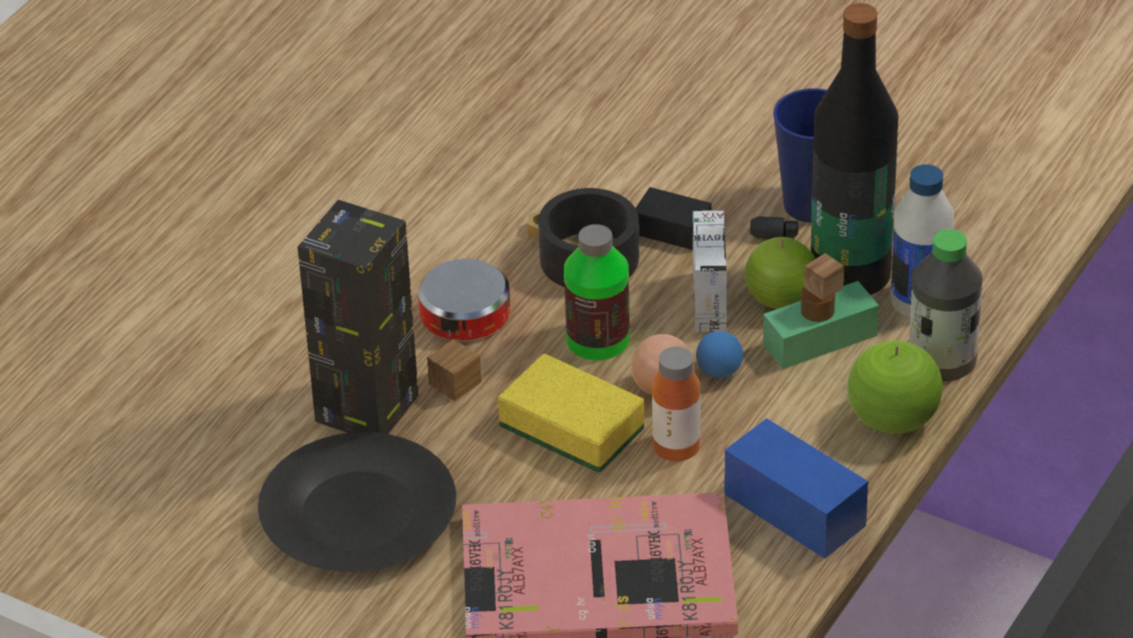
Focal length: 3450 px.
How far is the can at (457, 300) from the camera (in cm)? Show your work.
True size ≈ 8.3 cm
Opposite edges: (418, 303), (509, 297)
Apparent size = √((509 − 418)² + (303 − 297)²) = 91 px
Distance from the camera = focal length × true size ÷ apparent size = 3450 × 8.3 ÷ 91 = 314.7 cm
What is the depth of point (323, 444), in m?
3.065
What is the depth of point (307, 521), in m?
3.009
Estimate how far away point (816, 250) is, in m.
3.204
